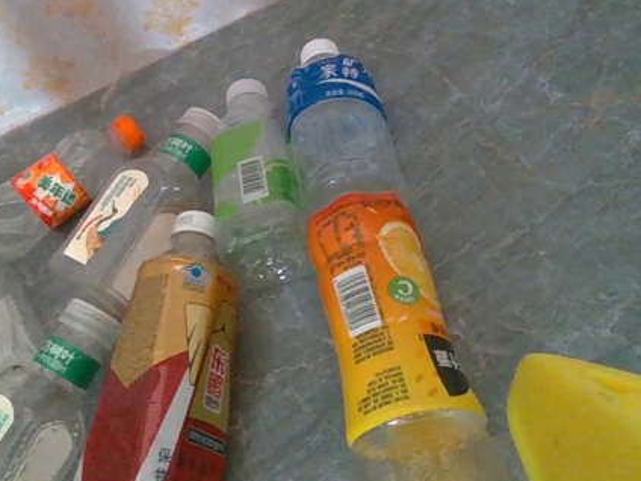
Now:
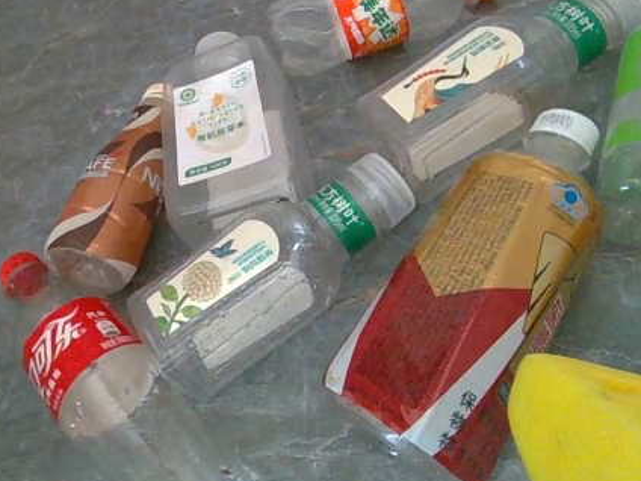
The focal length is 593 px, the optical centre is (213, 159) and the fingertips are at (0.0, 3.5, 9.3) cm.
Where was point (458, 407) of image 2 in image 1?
[158, 464]
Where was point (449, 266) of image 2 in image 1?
[130, 360]
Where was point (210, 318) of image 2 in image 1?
out of view
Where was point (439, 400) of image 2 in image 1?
[142, 465]
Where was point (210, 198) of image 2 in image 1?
out of view
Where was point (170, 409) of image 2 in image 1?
out of view
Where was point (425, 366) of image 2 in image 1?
[129, 445]
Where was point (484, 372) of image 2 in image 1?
[171, 428]
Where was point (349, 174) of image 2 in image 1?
[60, 323]
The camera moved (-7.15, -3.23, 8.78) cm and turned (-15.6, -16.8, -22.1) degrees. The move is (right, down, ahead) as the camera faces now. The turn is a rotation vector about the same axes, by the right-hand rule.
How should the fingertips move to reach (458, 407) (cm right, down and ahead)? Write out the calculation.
In image 1: (158, 464)
Lens distortion: small
With the camera's turn undone = (158, 464) rotated by (15.6, 16.8, 22.1) degrees = (255, 276)
Parallax in x = 255 - 458 = -203 px
Pixels from centre = 255 - 213 = 42 px
Depth = (focal length * move right - pixels from centre * move ahead) / parallax = (593 * (-7.15) - 42 * 8.78) / (-203) = (-4239.95 - 368.76) / (-203) = -4608.71 / (-203) = 22.7 cm
Right of the camera: about 9.5 cm
Down from the camera: about 9.6 cm
Offset = (right, down, depth) - fingertips = (9.5, 9.6, 22.7) - (0.0, 3.5, 9.3) = (9.5, 6.1, 13.4) cm
Between the fingers? no
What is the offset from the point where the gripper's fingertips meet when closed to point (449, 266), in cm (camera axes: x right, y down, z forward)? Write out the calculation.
In image 1: (130, 360)
Lens distortion: small
With the camera's turn undone = (130, 360) rotated by (15.6, 16.8, 22.1) degrees = (266, 183)
Parallax in x = 266 - 449 = -183 px
Pixels from centre = 266 - 213 = 53 px
Depth = (focal length * move right - pixels from centre * move ahead) / parallax = (593 * (-7.15) - 53 * 8.78) / (-183) = (-4239.95 - 465.34) / (-183) = -4705.29 / (-183) = 25.7 cm
Right of the camera = (x - centre x) * depth / focal length = (449 - 213) * 25.7 / 593 = 10.2 cm
Down from the camera = (y - centre y) * depth / focal length = (266 - 159) * 25.7 / 593 = 4.6 cm
Offset = (right, down, depth) - fingertips = (10.2, 4.6, 25.7) - (0.0, 3.5, 9.3) = (10.2, 1.1, 16.4) cm
Between the fingers? no
